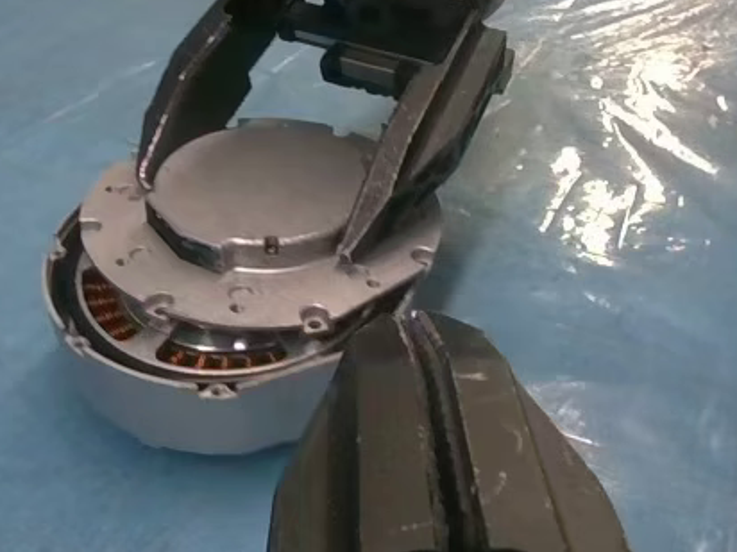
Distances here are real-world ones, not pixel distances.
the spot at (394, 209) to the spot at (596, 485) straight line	11 centimetres
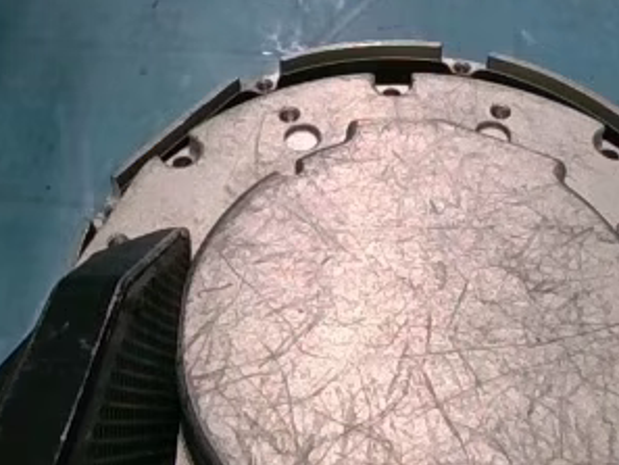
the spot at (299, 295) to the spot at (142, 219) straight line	3 centimetres
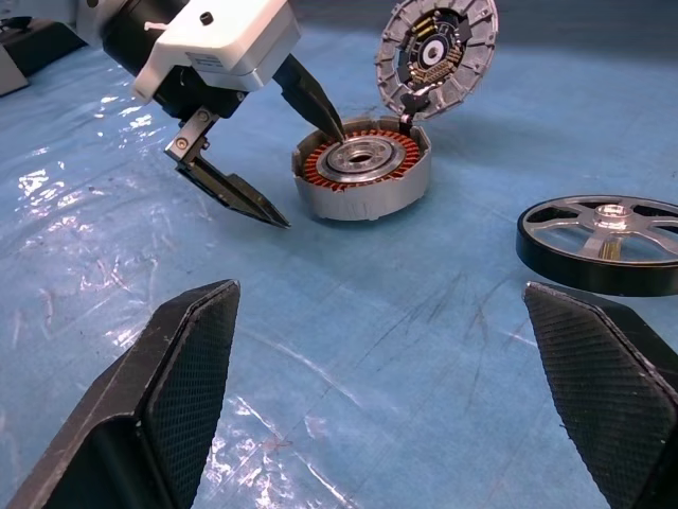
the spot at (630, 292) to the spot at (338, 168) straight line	17 centimetres
